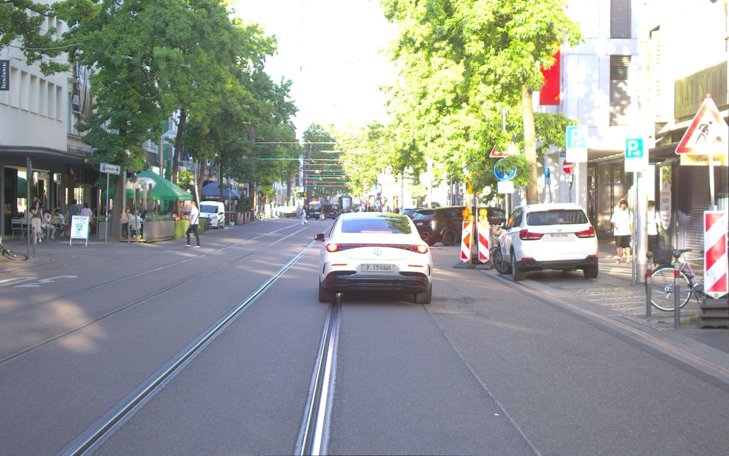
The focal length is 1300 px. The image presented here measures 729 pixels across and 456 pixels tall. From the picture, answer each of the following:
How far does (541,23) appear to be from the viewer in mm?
34152

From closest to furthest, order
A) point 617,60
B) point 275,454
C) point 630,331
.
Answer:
point 275,454, point 630,331, point 617,60

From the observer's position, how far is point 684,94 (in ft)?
115

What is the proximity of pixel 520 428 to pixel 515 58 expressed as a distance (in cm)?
2693

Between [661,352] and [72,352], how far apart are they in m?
6.44

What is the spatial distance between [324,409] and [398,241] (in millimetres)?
9888

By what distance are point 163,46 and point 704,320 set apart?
39.7 metres

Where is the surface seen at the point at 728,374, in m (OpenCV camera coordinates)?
(3.58, 1.47, 12.71)

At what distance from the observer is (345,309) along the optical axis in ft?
64.4

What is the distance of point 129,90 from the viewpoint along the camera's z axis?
5485 cm

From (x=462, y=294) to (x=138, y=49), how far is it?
107 ft

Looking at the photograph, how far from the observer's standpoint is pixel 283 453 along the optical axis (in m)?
8.15

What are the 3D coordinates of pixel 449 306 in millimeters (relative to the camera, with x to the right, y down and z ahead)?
(1386, 1310, 20650)

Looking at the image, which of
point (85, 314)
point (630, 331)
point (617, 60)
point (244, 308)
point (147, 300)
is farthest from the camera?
point (617, 60)

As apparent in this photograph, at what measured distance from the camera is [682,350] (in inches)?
584

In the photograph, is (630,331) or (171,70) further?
(171,70)

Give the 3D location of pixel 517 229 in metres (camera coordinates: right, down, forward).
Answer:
(3.78, 0.14, 31.62)

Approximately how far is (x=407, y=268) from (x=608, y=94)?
32820mm

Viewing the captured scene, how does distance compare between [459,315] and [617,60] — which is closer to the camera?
[459,315]

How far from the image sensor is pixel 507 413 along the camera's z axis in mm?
9915

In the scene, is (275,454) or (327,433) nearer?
(275,454)

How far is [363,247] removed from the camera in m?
19.9

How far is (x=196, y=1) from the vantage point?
51.8 m
